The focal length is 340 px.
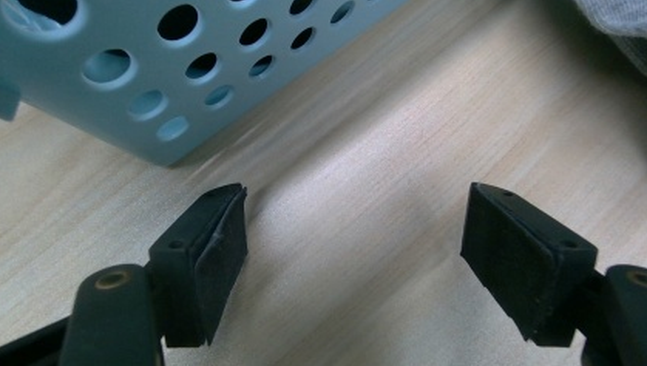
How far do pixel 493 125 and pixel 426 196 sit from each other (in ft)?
0.125

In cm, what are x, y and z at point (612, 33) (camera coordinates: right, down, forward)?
(8.9, -4.6, 10.3)

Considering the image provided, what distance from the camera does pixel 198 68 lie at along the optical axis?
0.084 m

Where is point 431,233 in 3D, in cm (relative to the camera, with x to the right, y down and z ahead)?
(3.7, 1.7, 11.3)

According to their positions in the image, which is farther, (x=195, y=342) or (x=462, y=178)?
(x=462, y=178)

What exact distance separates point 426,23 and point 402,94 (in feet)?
0.109

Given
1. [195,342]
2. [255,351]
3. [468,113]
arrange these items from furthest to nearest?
[468,113] > [255,351] > [195,342]

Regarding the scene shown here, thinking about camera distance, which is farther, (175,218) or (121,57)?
(175,218)

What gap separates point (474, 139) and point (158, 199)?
0.370 ft

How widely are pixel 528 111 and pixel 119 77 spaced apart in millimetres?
132

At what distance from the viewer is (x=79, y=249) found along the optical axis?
107mm

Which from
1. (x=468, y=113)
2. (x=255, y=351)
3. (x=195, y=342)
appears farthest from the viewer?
(x=468, y=113)

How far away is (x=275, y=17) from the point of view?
0.082 meters

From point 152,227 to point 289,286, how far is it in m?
0.049

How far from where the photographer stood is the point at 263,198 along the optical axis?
113 mm

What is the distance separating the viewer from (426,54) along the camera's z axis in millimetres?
129

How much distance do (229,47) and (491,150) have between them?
0.313 feet

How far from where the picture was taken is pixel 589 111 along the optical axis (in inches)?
4.98

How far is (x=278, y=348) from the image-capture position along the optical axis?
0.103m

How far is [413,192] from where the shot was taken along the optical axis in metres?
0.116

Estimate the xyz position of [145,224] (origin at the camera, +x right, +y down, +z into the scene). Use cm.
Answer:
(-5.8, 1.4, 10.9)

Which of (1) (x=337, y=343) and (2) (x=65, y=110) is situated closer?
(2) (x=65, y=110)

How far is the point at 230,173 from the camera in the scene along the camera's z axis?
11.5cm
